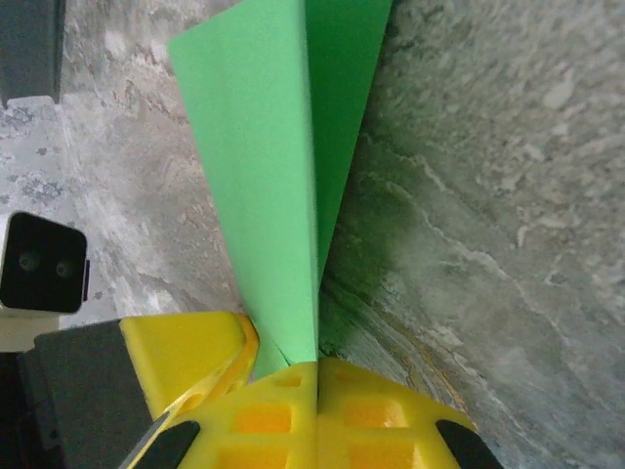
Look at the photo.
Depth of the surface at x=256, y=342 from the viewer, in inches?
5.7
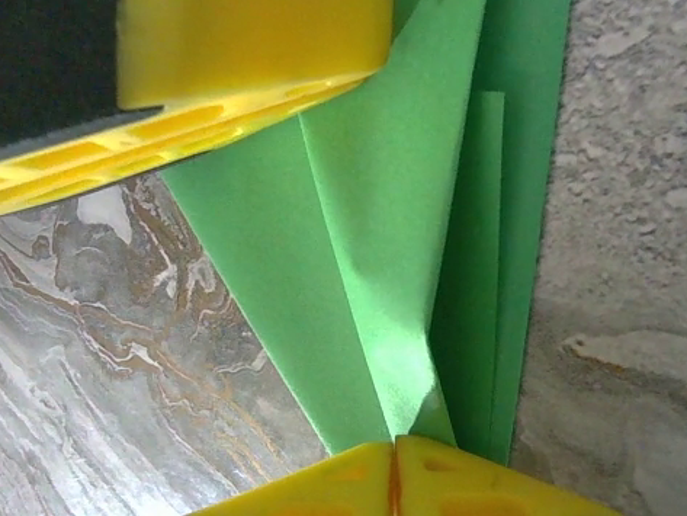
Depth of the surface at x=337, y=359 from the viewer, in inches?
3.9
